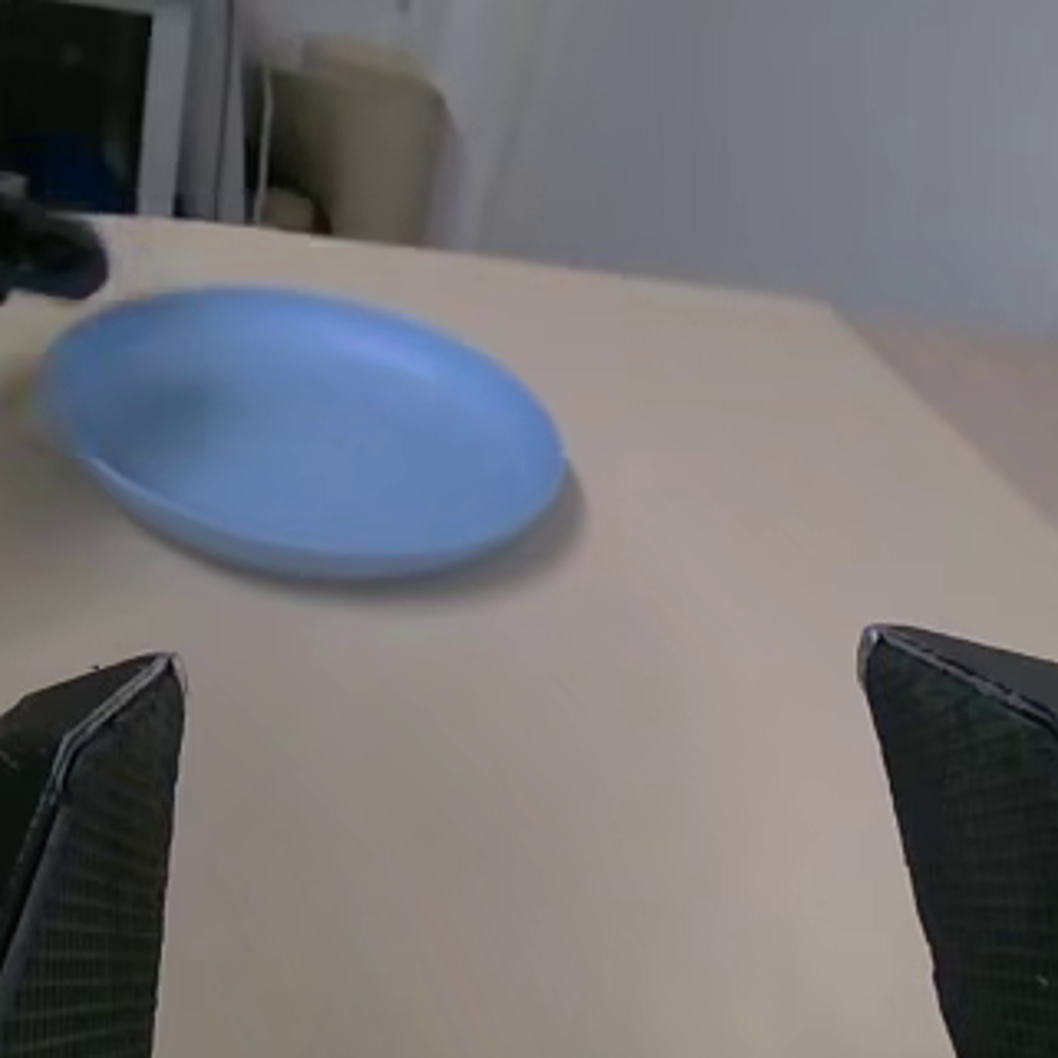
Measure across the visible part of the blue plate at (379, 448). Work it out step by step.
Real size: about 19.6 cm
Endpoints: (39, 392), (563, 479)
Size in the image = sqrt((563 - 39)^2 + (479 - 392)^2) = 531 px
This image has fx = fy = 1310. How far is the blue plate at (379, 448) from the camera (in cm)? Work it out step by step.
Depth = focal length * real size / size in the image = 1310 * 19.6 / 531 = 48.4 cm
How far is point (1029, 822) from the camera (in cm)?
7.6
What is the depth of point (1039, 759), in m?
0.07
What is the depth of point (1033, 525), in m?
0.59
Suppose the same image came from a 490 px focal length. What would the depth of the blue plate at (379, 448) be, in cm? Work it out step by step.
Depth = focal length * real size / size in the image = 490 * 19.6 / 531 = 18.1 cm
